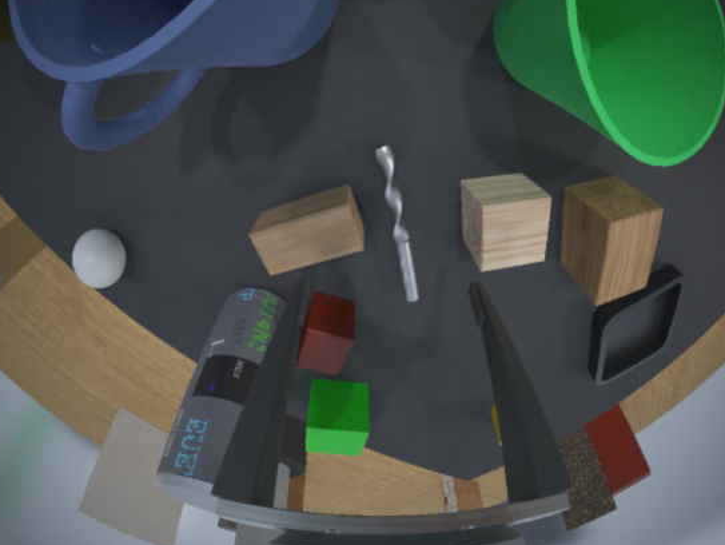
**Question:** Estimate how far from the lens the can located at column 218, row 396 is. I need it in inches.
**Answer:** Depth: 5.3 in.

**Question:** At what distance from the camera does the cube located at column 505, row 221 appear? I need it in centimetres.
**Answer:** Depth: 14.1 cm.

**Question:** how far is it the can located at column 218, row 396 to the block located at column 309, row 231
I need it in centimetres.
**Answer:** The distance is about 8.9 cm.

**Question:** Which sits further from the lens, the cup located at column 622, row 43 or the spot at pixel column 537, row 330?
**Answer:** The spot at pixel column 537, row 330 is more distant.

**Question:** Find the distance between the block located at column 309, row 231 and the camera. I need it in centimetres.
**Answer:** 15.2 cm from the camera.

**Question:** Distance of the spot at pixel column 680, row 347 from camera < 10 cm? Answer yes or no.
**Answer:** No.

